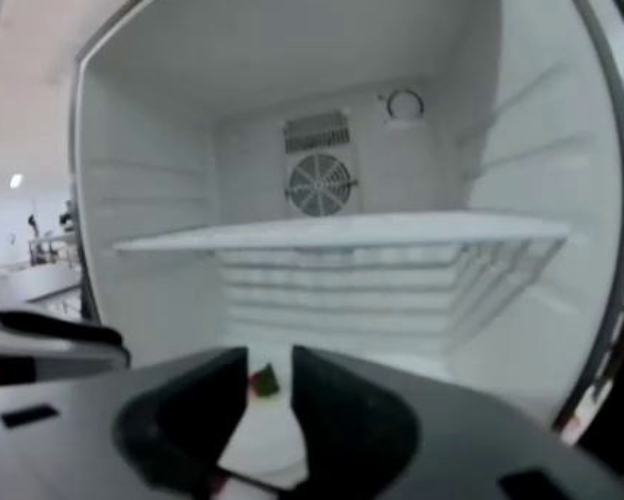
depth separation the spot at (94, 298) to the spot at (364, 136): 116 mm.
distance from the spot at (364, 136) to the spot at (94, 298): 351 mm.
closer: the spot at (459, 164) or the spot at (386, 350): The spot at (459, 164).
viewer distance to the spot at (111, 351): 108 mm.
the spot at (385, 151) distance from the spot at (459, 164): 89 mm.
spatial distance the spot at (386, 350) to the spot at (98, 103): 463 mm.
